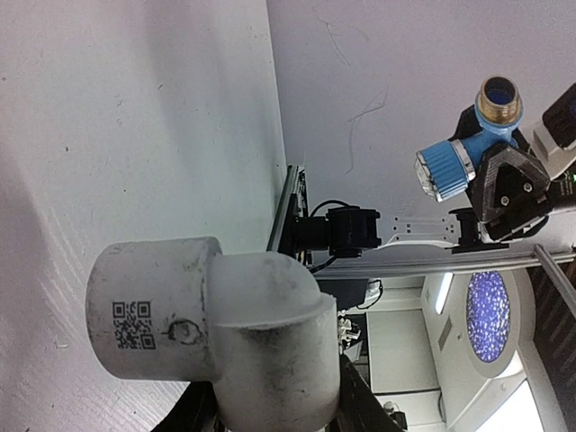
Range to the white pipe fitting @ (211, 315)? about 6.5 centimetres
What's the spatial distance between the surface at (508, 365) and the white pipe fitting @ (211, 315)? about 338.1 centimetres
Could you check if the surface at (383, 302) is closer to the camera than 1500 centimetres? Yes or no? yes
